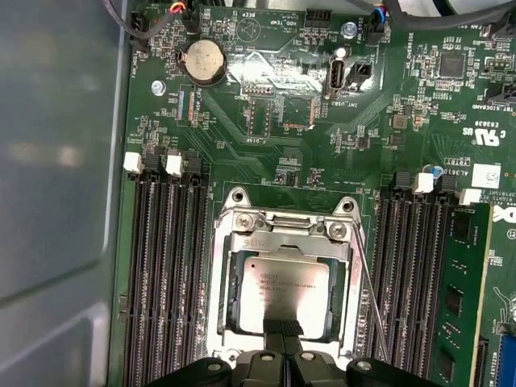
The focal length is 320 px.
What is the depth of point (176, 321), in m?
0.167
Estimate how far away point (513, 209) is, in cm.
15.7
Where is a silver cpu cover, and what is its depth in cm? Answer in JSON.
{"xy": [284, 249], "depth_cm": 15.8}
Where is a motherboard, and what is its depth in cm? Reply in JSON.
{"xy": [312, 145], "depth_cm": 16.2}
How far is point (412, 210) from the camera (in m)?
0.155
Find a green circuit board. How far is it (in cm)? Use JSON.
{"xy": [264, 129], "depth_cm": 16.3}
